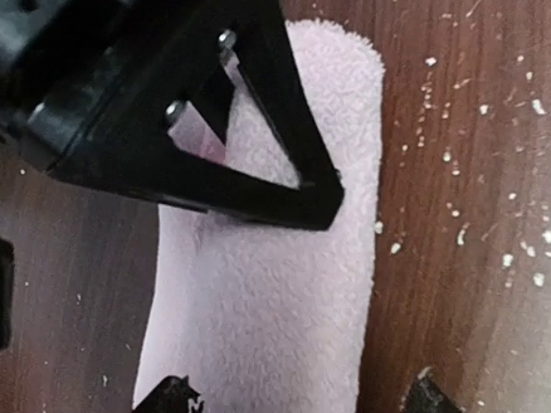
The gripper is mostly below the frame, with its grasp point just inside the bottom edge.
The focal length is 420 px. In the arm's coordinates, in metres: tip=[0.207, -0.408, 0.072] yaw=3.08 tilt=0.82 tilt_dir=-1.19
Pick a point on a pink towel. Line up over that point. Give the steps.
Pink towel: pixel (259, 316)
Going straight down, the gripper lands at: (329, 384)
Gap right in the picture ≈ -0.017 m
Gap up in the picture ≈ 0.020 m
Picture right, in the arm's axes = (cos(yaw), sin(yaw)) = (cos(3.08), sin(3.08)) = (-0.998, 0.062)
Picture up, in the arm's axes = (-sin(yaw), cos(yaw)) = (-0.062, -0.998)
Move = gap right · picture right + gap up · picture up = -0.017 · (-0.998, 0.062) + 0.020 · (-0.062, -0.998) = (0.016, -0.021) m
Goal = tip + move = (0.207, -0.408) + (0.016, -0.021) = (0.223, -0.429) m
Length of the move = √(0.016² + (-0.021)²) = 0.026 m
Lined up before moving (within 0.02 m)? 0.026 ≥ 0.02, so no
